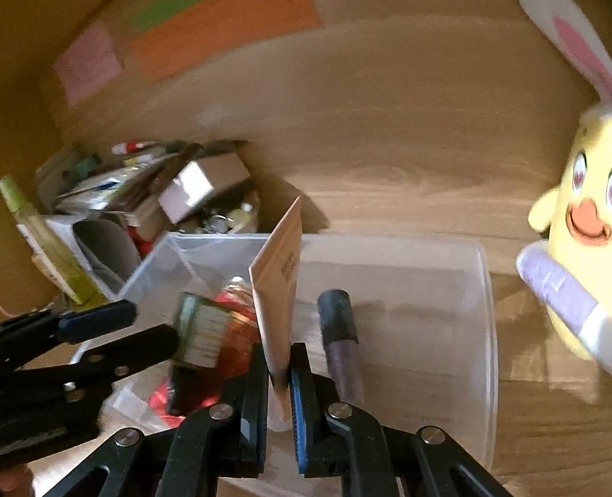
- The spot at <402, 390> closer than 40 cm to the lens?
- Yes.
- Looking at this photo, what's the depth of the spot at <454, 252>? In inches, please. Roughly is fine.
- 7 in.
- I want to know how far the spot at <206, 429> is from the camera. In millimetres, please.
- 64 mm.
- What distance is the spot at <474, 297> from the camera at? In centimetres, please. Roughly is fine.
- 16 cm.
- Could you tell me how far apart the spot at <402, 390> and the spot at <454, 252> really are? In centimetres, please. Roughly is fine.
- 10 cm.
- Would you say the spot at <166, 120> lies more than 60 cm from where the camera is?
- No.
